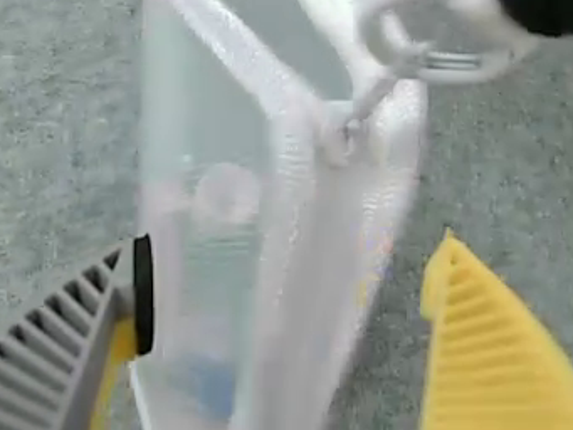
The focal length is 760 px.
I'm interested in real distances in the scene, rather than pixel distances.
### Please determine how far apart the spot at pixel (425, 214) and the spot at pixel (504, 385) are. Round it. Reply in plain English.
It comes to 28cm.

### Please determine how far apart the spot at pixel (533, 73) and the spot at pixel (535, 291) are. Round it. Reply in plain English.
It comes to 13cm.

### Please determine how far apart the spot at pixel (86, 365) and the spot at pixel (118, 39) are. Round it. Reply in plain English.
It comes to 30cm.

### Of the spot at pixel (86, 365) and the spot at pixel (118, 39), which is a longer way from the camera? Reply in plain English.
The spot at pixel (118, 39).

